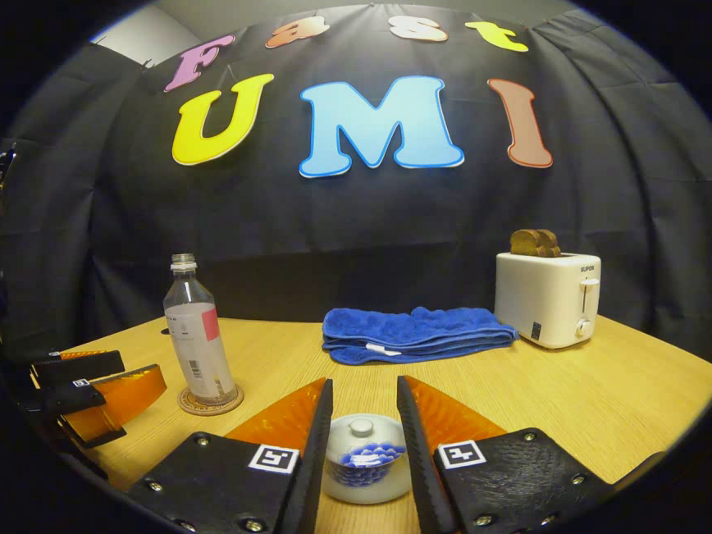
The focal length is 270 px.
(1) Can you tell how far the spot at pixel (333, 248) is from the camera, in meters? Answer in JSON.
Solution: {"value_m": 0.618}
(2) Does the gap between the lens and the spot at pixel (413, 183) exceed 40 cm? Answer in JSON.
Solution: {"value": true}
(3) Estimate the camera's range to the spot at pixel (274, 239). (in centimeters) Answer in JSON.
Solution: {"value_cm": 62.6}
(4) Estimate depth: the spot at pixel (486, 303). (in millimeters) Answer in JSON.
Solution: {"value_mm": 598}
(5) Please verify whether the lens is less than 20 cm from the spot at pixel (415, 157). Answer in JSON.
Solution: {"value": false}
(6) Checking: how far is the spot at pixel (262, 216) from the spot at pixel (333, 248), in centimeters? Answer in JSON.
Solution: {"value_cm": 20.4}
